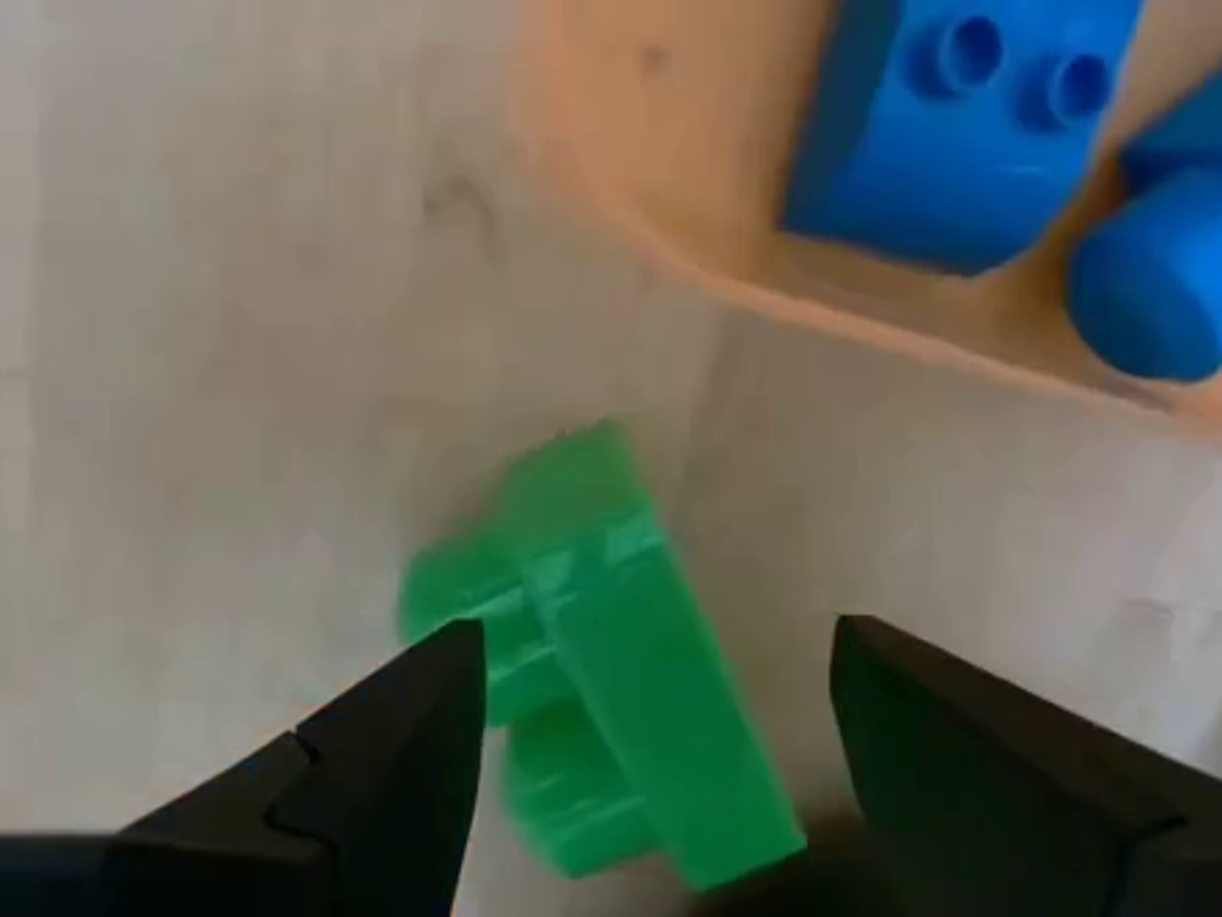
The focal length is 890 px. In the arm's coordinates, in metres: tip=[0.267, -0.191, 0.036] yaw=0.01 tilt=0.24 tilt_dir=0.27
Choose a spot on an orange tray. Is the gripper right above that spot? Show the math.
Orange tray: at (896, 303)
Going straight down, the gripper lands at: (638, 627)
Gap right in the picture ≈ 0.051 m
Gap up in the picture ≈ 0.038 m
Picture right, in the arm's axes = (cos(yaw), sin(yaw)) = (cos(0.01), sin(0.01)) = (1.000, 0.010)
Picture up, in the arm's axes = (-sin(yaw), cos(yaw)) = (-0.010, 1.000)
Move = gap right × picture right + gap up × picture up = 0.051 × (1.000, 0.010) + 0.038 × (-0.010, 1.000) = (0.051, 0.039) m
Goal = tip + move = (0.267, -0.191) + (0.051, 0.039) = (0.318, -0.152) m
Distance to move = √(0.051² + 0.039²) = 0.064 m
Lined up (within 0.02 m)? 0.064 ≥ 0.02, so no
